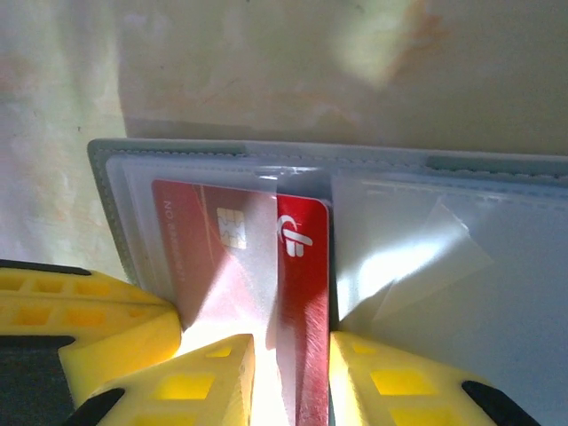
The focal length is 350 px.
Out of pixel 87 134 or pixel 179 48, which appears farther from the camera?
pixel 87 134

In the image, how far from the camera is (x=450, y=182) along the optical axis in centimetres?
6.5

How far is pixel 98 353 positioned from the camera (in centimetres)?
8.7

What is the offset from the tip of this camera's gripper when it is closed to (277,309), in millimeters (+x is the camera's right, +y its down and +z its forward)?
(-4, -11, 0)

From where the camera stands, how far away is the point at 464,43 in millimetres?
60

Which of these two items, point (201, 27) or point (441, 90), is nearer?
point (441, 90)

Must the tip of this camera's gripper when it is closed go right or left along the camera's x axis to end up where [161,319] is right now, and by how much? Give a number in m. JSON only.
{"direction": "left", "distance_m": 0.041}

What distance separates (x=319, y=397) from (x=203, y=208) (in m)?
0.061

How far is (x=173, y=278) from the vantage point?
4.42 inches

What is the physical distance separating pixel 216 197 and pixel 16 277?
0.236ft

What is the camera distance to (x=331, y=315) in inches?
3.43

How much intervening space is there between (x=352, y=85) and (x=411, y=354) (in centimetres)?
5.9

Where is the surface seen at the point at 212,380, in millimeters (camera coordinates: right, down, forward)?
(-15, 33, 68)

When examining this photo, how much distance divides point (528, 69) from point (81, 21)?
0.394 ft

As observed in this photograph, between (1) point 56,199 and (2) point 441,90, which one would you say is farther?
(1) point 56,199

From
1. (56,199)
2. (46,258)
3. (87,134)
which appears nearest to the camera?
(87,134)

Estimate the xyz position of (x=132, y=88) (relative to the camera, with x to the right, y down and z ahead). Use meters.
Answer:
(-0.047, -0.038, 0.104)

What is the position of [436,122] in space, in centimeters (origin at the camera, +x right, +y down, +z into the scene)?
(2.9, -1.8, 6.6)

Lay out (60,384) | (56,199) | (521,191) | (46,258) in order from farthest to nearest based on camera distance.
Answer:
1. (46,258)
2. (56,199)
3. (60,384)
4. (521,191)

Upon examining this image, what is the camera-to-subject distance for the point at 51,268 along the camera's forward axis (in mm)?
118

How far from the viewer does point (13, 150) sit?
0.156 metres

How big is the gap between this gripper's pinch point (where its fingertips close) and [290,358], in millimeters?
6

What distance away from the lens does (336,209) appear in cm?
7.7

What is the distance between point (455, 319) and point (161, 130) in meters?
0.093

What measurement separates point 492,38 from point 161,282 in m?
0.111

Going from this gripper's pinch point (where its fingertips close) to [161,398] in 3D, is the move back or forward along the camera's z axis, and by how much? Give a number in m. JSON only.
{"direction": "back", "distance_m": 0.031}

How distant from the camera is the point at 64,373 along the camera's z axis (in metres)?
0.082
